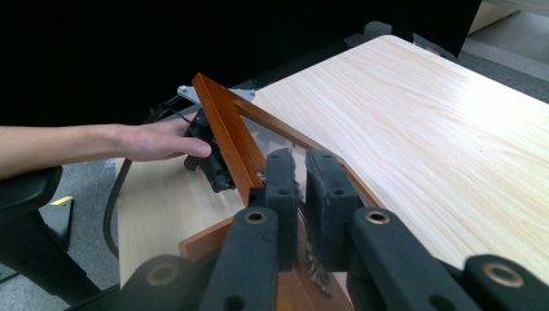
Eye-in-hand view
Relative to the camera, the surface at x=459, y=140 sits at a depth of 37.2 cm.
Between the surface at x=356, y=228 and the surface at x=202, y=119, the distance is 28.5 cm.
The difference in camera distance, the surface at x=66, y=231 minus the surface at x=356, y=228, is 123.8 cm.
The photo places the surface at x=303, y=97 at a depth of 50.9 cm.
